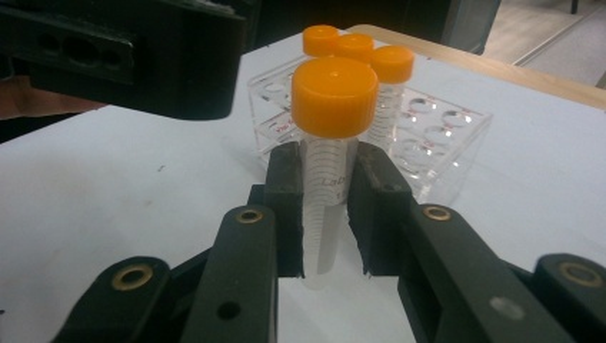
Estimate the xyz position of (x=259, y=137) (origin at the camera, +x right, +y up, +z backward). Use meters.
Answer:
(-0.040, 0.031, -0.288)

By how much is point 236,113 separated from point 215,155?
0.232 ft

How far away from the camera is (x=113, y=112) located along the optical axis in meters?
0.35

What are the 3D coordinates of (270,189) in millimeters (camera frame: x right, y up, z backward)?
(-7, -4, -71)

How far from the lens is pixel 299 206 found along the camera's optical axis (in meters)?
0.07

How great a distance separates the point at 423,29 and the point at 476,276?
148.9 centimetres

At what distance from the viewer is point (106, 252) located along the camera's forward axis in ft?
0.71

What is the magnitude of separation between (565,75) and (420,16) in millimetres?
1168

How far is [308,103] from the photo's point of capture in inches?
2.56

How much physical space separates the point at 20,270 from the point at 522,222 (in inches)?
13.77

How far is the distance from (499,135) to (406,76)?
0.20 m

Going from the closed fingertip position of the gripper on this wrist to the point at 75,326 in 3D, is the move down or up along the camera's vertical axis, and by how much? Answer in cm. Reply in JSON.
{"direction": "down", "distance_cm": 1.6}

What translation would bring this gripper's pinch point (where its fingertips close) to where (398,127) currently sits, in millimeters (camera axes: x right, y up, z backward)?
(50, 34, -81)

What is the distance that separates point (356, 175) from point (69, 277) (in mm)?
219

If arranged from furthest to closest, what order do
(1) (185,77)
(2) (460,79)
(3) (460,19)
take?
(3) (460,19), (2) (460,79), (1) (185,77)

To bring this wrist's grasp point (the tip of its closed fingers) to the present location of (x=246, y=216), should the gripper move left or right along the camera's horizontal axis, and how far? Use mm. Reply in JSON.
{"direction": "left", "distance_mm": 21}

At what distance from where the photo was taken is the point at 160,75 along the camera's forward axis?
6.0cm

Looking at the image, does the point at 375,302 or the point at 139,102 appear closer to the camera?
the point at 139,102

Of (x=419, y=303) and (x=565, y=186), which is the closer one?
(x=419, y=303)

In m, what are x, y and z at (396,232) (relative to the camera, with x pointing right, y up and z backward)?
(0.022, -0.014, -0.073)

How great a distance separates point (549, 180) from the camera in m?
0.25

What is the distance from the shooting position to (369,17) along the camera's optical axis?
120.4 cm

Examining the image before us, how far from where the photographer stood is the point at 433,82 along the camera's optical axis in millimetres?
375

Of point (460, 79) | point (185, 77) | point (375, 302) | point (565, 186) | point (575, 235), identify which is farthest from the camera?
point (460, 79)

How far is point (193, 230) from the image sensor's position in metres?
0.23

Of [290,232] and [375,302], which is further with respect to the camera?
[375,302]

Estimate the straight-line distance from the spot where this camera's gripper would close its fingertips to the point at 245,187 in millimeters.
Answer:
156
